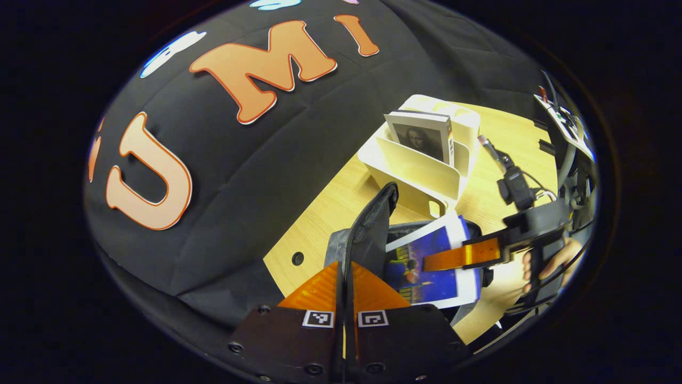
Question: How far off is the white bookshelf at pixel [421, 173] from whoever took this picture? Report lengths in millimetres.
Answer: The white bookshelf at pixel [421, 173] sits about 413 millimetres away.

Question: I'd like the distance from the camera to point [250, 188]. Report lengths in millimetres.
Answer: Close to 459 millimetres.

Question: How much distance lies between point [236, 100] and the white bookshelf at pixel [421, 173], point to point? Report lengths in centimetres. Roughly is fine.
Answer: Best guess: 52 centimetres.

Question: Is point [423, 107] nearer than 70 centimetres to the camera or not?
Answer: Yes

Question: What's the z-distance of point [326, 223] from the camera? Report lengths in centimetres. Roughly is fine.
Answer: Roughly 59 centimetres from the viewpoint.

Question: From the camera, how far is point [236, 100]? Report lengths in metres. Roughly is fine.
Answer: Around 0.29 metres.

